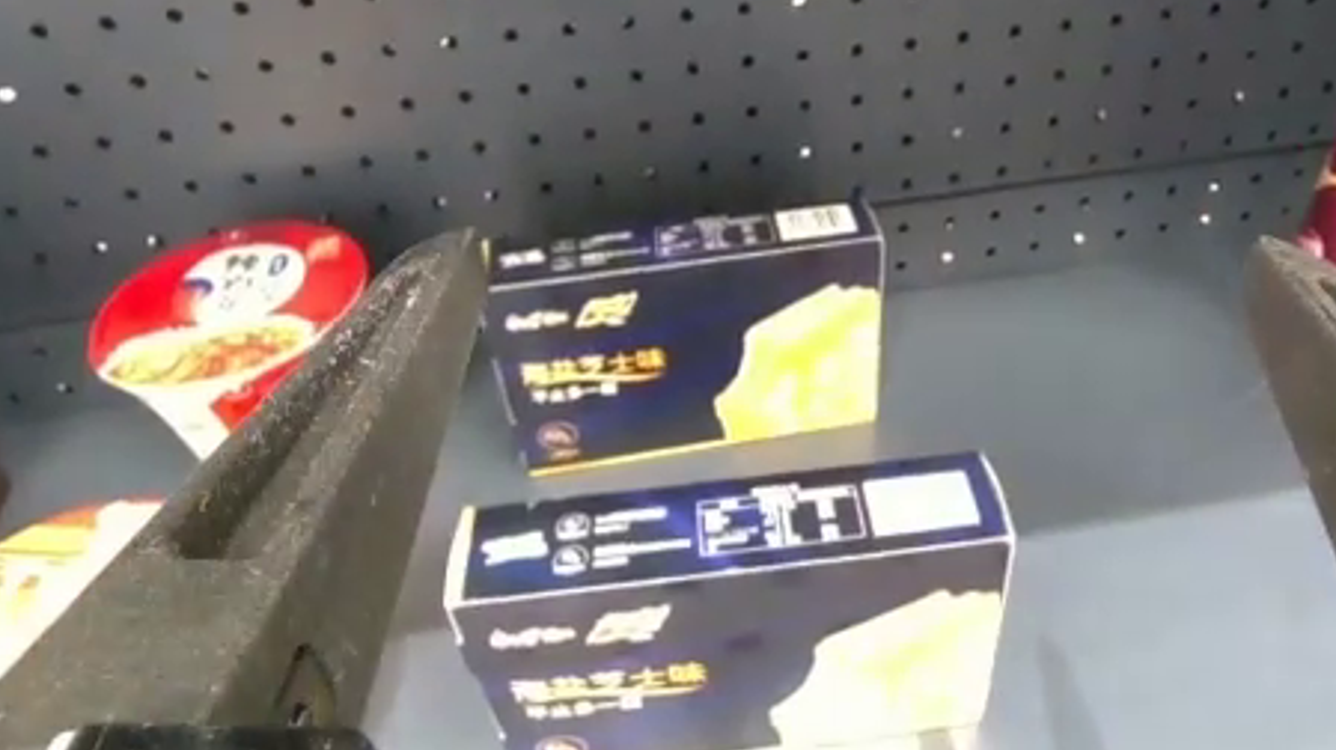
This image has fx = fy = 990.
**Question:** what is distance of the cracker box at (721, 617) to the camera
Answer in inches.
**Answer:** about 10.9 in

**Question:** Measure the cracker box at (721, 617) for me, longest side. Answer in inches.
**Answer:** about 6.1 in

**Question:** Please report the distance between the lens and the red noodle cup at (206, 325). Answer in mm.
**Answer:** about 352 mm

